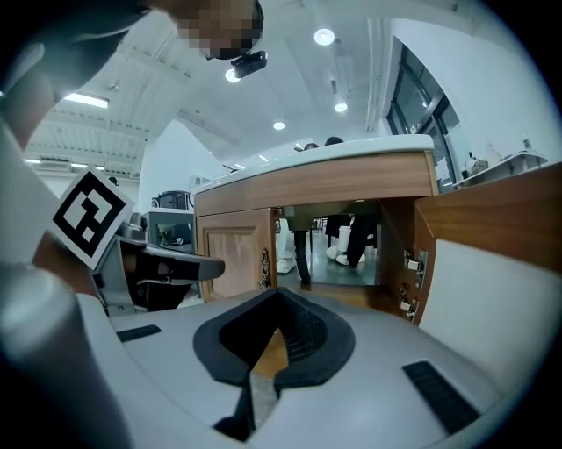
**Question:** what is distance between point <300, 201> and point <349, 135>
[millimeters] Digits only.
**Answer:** 6768

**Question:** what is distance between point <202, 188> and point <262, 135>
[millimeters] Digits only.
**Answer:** 7065

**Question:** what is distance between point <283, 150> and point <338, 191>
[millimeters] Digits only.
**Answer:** 7137

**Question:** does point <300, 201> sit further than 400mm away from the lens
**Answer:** no

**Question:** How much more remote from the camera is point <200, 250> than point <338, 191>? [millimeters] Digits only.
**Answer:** 167

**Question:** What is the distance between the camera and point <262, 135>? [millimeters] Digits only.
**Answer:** 5987

